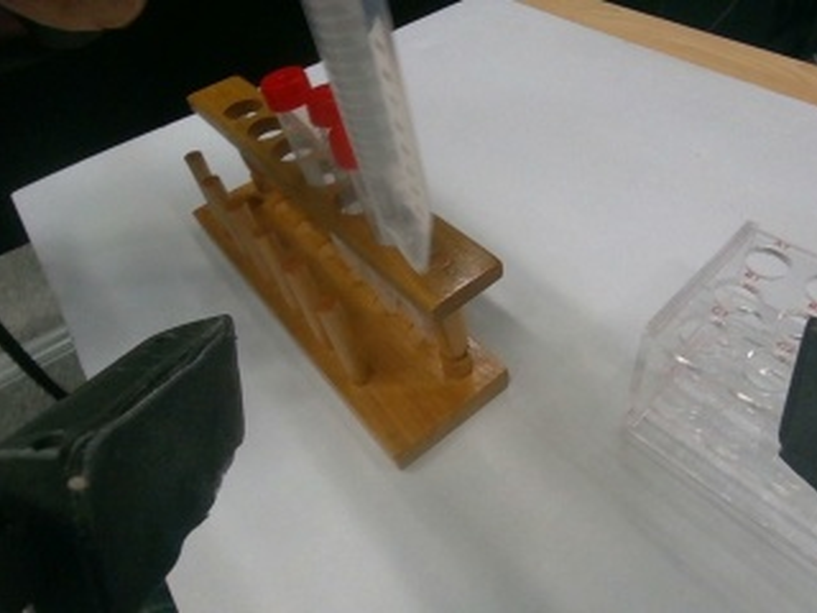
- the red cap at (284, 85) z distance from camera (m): 0.23
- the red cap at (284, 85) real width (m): 0.02
